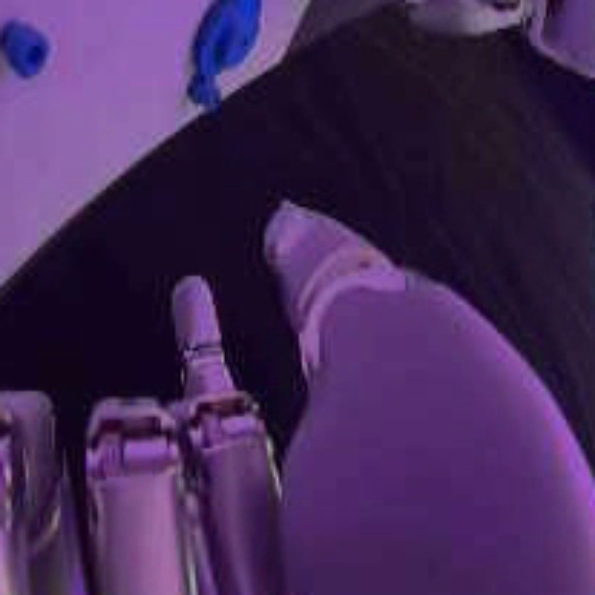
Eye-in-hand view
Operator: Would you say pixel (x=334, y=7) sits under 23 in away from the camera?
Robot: yep
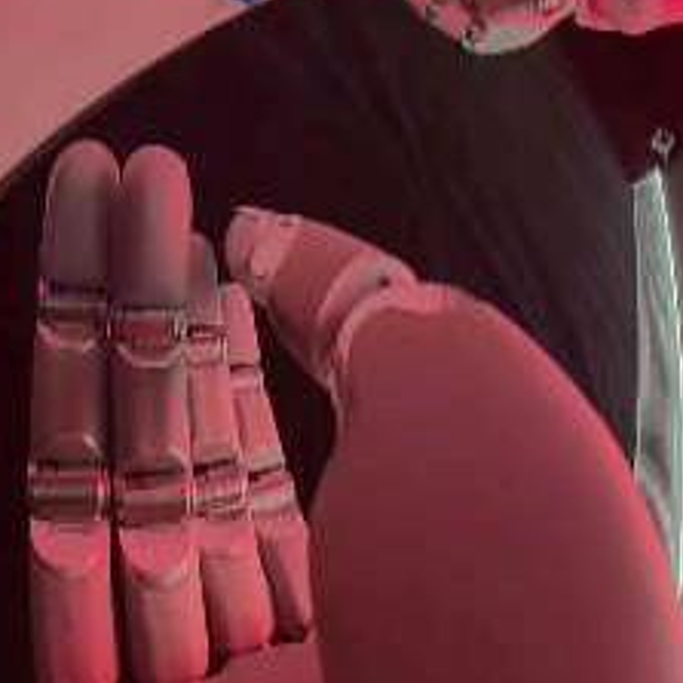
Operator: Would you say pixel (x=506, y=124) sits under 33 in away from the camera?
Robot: nope
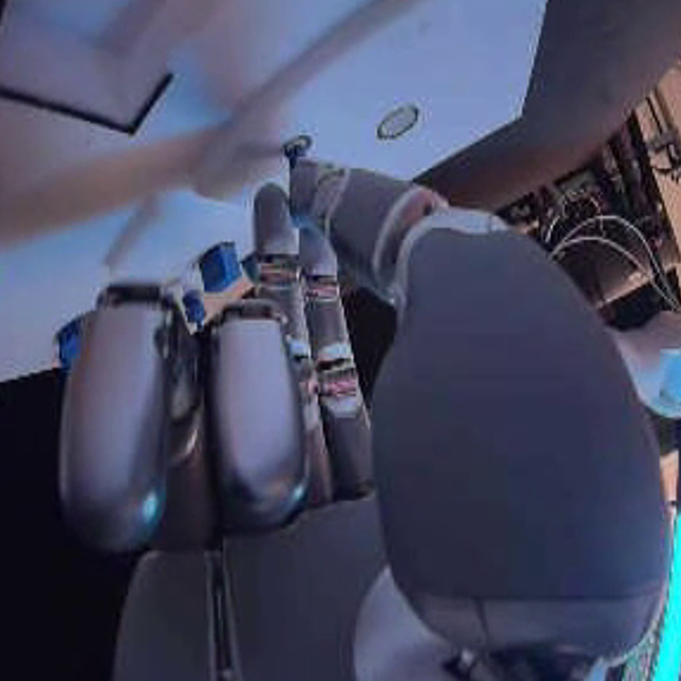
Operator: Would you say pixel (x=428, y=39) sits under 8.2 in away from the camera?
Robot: yep
